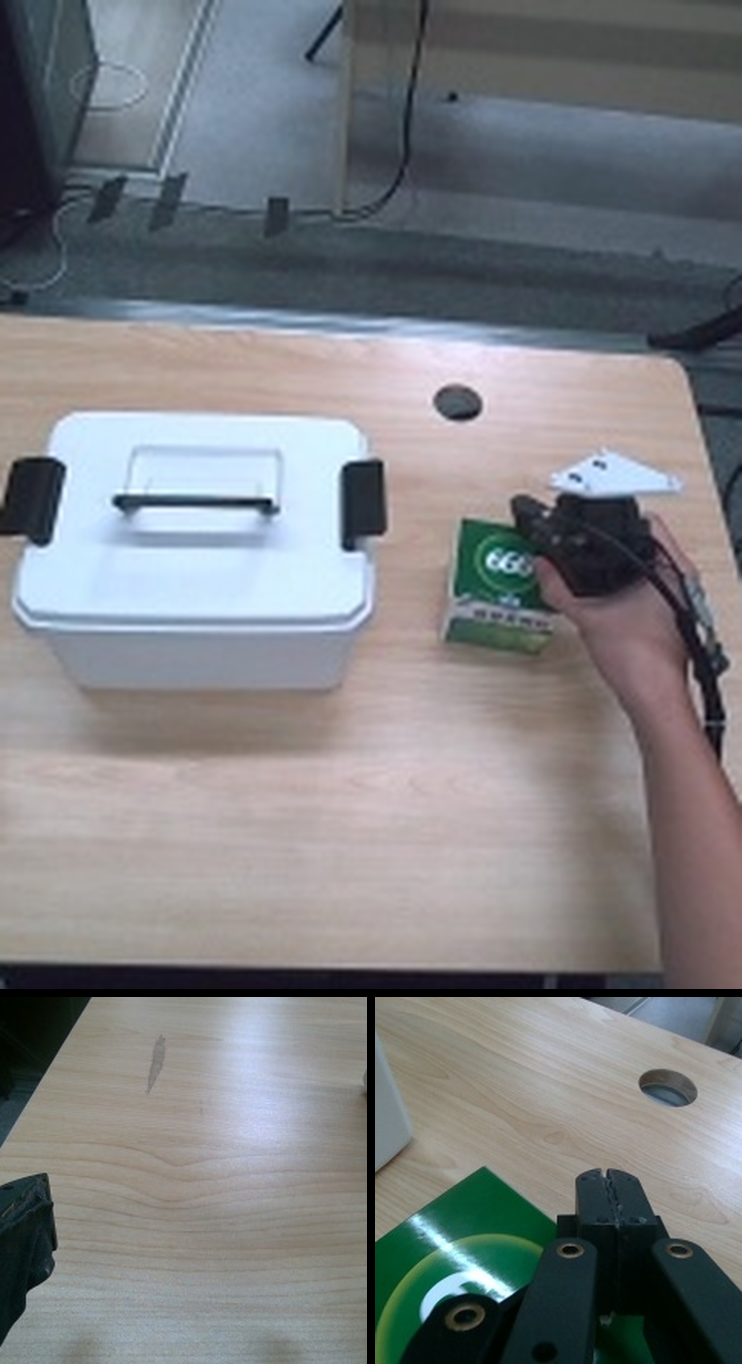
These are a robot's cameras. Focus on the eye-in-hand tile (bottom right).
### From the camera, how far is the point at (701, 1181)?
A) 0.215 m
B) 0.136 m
A

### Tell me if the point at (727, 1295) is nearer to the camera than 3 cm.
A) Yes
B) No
B

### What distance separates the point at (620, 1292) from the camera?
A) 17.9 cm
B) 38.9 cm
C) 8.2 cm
C

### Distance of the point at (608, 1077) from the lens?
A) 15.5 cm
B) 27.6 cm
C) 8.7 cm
B

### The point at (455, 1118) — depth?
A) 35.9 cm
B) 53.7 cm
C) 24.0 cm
C

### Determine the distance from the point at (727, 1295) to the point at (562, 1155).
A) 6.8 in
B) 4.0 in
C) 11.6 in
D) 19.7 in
A

